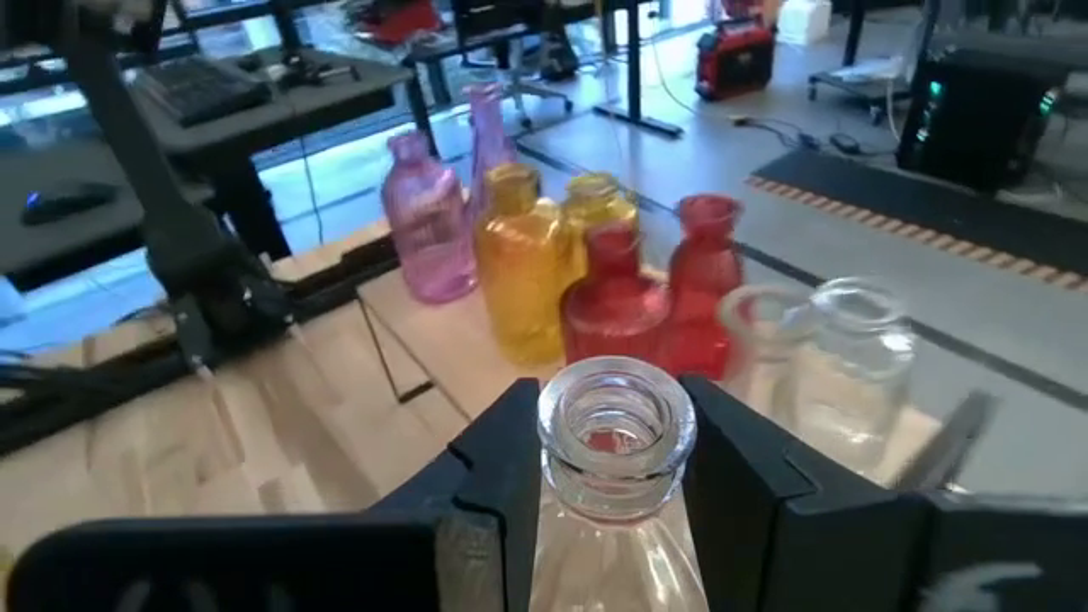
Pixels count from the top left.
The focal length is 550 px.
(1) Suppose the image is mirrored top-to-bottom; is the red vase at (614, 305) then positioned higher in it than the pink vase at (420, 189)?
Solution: yes
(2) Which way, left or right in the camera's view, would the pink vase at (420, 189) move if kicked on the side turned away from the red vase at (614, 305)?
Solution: right
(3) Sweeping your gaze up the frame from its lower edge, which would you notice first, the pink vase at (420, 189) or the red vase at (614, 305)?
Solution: the red vase
